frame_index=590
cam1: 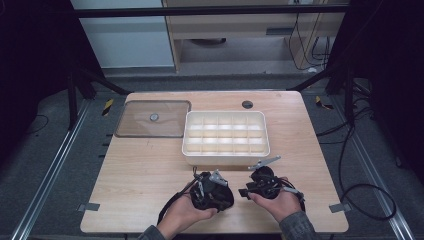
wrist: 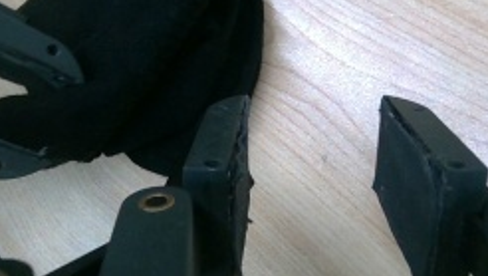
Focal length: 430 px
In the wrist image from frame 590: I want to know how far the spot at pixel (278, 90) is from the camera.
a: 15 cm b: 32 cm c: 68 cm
a

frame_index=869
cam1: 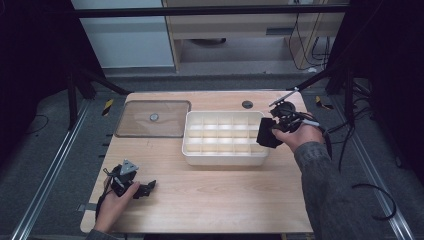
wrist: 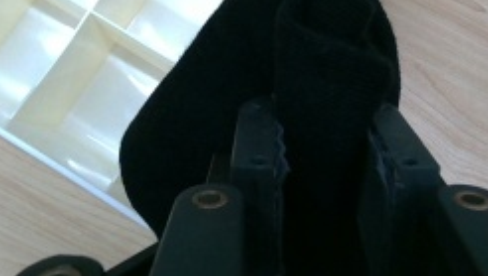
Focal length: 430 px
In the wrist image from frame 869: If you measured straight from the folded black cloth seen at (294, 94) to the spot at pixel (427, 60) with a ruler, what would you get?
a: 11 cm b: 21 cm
b

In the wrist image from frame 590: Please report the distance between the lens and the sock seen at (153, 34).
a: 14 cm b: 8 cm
a

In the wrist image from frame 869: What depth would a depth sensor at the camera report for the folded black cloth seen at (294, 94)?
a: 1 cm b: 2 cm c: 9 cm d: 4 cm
c

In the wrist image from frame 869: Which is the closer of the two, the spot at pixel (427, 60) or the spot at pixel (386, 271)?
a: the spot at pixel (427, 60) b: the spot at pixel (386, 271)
b

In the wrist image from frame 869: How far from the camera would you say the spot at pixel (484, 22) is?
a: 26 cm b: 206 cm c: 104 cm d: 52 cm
a

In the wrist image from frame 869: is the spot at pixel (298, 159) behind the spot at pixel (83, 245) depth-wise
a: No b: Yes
a

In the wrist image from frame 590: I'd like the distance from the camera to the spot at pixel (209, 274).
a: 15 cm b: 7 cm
b

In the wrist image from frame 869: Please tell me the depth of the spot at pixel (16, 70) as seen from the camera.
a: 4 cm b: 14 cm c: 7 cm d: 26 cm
d

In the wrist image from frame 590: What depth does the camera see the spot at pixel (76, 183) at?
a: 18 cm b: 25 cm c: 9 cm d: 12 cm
a

